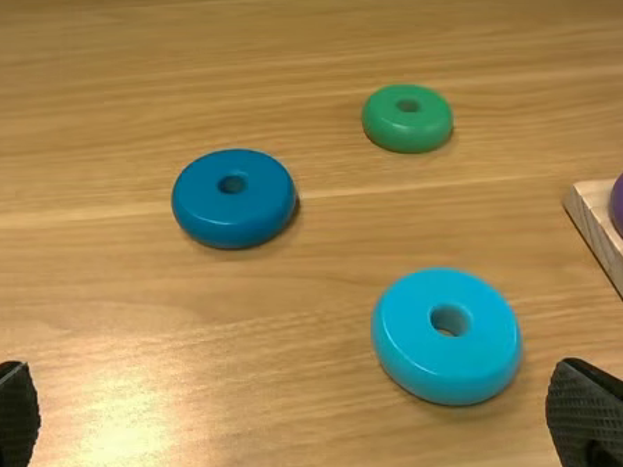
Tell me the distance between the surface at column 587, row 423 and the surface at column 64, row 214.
about 289 millimetres
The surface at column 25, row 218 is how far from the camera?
about 298 millimetres
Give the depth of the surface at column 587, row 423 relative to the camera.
about 74 millimetres
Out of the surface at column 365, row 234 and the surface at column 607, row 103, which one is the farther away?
the surface at column 607, row 103
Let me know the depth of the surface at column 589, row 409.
about 74 millimetres
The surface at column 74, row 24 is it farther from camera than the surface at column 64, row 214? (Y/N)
Y
